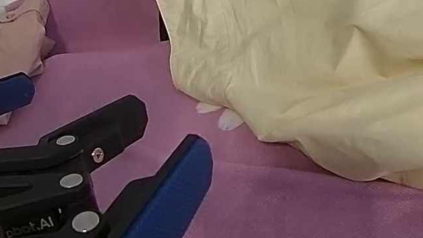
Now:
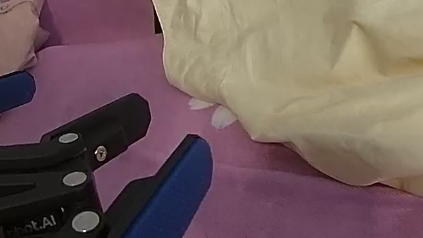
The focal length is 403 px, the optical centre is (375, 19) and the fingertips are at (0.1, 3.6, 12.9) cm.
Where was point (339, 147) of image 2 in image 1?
[342, 144]
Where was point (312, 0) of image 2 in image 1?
[314, 4]
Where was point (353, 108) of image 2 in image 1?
[354, 107]
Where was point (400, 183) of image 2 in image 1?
[400, 177]
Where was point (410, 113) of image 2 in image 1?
[409, 110]
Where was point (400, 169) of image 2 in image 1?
[400, 163]
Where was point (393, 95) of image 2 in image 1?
[393, 93]
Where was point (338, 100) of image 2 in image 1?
[340, 100]
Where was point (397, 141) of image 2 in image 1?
[396, 137]
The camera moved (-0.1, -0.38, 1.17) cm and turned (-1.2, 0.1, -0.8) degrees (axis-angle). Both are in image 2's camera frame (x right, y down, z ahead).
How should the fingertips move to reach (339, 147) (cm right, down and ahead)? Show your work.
Same point in image 1: (342, 144)
Lens distortion: small
Corrected for the turn = (342, 144) rotated by (1.2, -0.1, 0.8) degrees = (340, 134)
Parallax in y = 134 - 147 = -13 px
Pixels from centre = 134 - 19 = 115 px
Depth = (focal length × move down - pixels from centre × move ahead) / parallax = (403 × (-0.38) - 115 × 1.17) / (-13) = (-153.14 - 134.55) / (-13) = -287.69 / (-13) = 22.1 cm
Right of the camera ≈ -2.0 cm
Down from the camera ≈ 7.3 cm
Offset = (right, down, depth) - fingertips = (-2.0, 7.3, 22.1) - (0.1, 3.6, 12.9) = (-2.1, 3.7, 9.2) cm
Between the fingers? no
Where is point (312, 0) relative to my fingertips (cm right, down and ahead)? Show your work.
Same point in image 1: (314, 4)
Lens distortion: small
Corrected for the turn = (314, 4) rotated by (1.2, -0.1, 0.8) degrees = (313, -5)
Parallax in y = -5 - 0 = -5 px, too small to triangulate
Depth ≈ 29.8 cm
Right of the camera = (x - centre x) × depth / focal length = (312 - 375) × 29.8 / 403 = -4.7 cm
Down from the camera = (y - centre y) × depth / focal length = (0 - 19) × 29.8 / 403 = -1.4 cm
Offset = (right, down, depth) - fingertips = (-4.7, -1.4, 29.8) - (0.1, 3.6, 12.9) = (-4.8, -5.0, 16.9) cm
Between the fingers? no
